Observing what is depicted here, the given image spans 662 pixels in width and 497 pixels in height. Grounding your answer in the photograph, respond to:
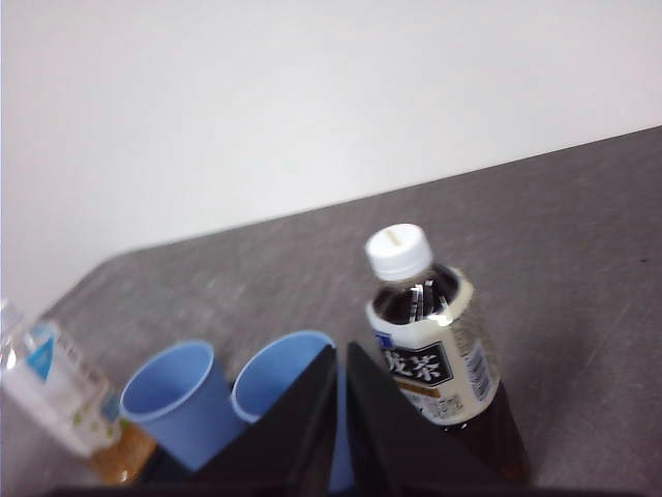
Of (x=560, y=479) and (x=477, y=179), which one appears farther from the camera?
(x=477, y=179)

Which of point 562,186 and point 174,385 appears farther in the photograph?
point 562,186

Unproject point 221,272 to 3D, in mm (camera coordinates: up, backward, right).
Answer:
(-43, -769, -193)

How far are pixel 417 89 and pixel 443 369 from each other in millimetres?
526

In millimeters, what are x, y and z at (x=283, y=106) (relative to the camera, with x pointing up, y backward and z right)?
(226, -749, -89)

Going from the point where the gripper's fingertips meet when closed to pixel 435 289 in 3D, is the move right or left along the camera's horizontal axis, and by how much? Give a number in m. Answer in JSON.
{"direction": "right", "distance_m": 0.050}

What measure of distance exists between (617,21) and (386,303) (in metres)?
0.547

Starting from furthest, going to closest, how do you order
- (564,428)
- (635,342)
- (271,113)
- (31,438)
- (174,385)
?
(271,113) → (31,438) → (174,385) → (635,342) → (564,428)

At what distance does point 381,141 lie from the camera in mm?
744

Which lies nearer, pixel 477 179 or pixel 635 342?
pixel 635 342

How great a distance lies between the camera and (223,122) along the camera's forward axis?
79.4 centimetres

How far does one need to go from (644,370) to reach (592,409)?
0.054 m

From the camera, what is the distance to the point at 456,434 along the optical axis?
0.924 ft

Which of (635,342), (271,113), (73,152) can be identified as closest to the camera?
(635,342)

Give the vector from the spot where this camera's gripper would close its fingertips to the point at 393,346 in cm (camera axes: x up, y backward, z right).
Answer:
(-2.4, -12.9, 2.8)

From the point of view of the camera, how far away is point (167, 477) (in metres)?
0.439

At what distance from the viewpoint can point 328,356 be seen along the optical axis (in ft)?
0.368

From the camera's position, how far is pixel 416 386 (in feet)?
0.870

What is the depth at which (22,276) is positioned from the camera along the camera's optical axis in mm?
1198

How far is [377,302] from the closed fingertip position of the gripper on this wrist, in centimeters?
13.8

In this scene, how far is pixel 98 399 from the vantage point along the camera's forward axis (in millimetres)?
437

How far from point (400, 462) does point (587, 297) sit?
42.8 cm

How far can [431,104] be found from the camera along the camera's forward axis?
2.262 ft

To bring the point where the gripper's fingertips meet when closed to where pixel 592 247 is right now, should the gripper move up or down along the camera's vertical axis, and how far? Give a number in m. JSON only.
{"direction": "up", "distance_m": 0.029}

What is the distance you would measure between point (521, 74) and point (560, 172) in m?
0.143

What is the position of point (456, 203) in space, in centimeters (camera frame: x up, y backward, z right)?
(6.3, -67.3, 17.0)

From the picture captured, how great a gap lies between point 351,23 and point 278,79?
14.2cm
